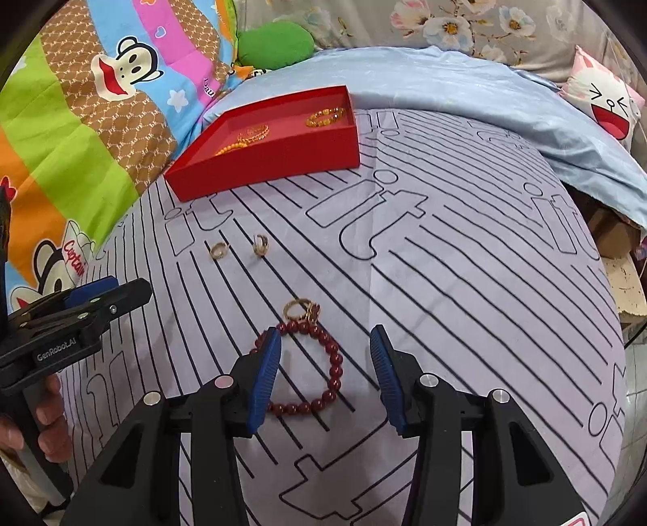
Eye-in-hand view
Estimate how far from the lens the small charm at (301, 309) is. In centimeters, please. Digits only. 16.8
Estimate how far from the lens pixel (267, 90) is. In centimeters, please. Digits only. 46.8
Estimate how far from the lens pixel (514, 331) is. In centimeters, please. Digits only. 12.6
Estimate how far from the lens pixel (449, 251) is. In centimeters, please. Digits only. 17.2
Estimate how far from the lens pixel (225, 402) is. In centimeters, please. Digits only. 6.9
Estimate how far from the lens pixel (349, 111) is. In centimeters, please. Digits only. 27.9
